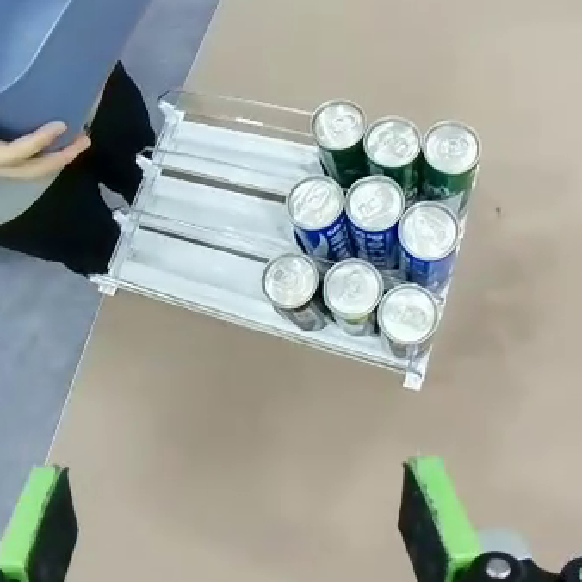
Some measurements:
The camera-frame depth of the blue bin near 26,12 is 53.9 cm.
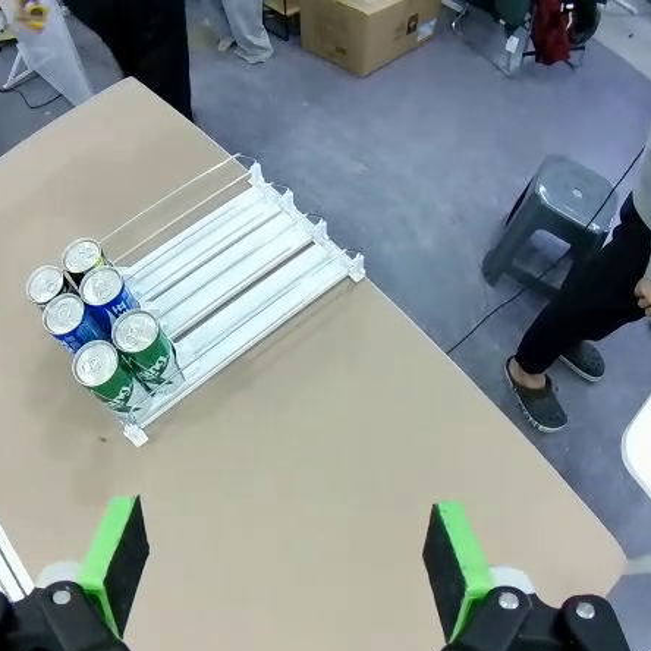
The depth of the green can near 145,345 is 53.8 cm.
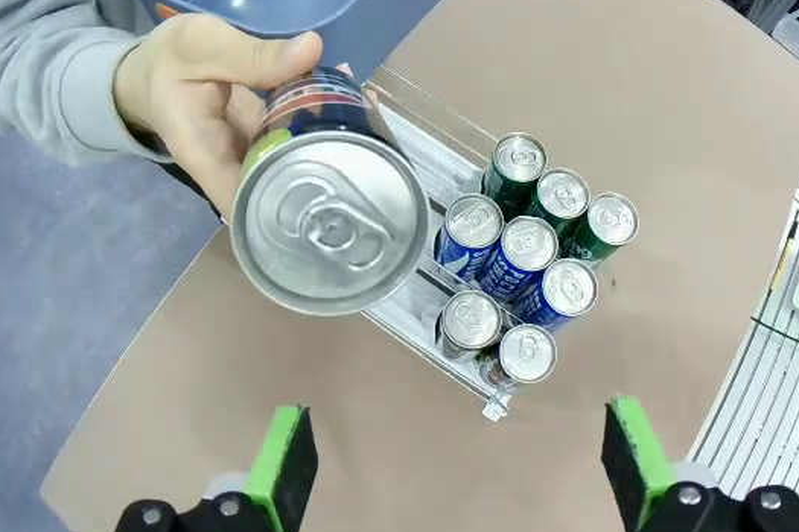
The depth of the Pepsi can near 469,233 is 47.8 cm.
